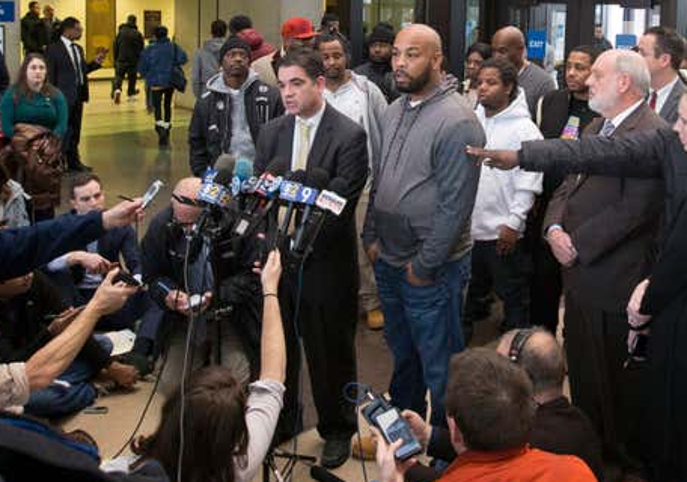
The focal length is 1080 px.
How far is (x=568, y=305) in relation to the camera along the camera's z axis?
429 centimetres

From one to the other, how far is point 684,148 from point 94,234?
1.96 m

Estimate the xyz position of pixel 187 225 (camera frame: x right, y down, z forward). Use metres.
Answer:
(-0.61, -0.06, 4.29)

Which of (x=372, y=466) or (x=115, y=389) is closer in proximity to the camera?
(x=372, y=466)

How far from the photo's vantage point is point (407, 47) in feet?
14.1

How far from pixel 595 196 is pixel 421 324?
0.86 m

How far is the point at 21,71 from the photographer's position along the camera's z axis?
8731mm

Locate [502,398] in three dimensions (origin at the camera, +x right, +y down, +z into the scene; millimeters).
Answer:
(364, 361, 2464)

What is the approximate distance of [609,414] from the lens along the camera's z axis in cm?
428

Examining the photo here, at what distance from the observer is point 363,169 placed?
4.43 m

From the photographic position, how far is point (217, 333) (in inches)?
150

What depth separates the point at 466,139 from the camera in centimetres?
422

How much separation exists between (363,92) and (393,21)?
7224mm

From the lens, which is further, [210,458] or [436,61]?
[436,61]

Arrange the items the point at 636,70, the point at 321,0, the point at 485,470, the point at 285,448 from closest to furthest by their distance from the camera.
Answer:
the point at 485,470
the point at 636,70
the point at 285,448
the point at 321,0

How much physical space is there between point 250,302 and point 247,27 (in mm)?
5654

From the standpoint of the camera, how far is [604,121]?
4192mm

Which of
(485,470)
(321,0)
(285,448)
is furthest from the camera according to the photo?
(321,0)

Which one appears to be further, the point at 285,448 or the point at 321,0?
the point at 321,0

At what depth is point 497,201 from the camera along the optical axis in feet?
18.6

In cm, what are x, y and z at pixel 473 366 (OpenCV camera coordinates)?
(31, 30, 259)

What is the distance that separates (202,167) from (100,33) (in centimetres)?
2166

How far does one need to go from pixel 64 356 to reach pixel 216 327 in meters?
0.86
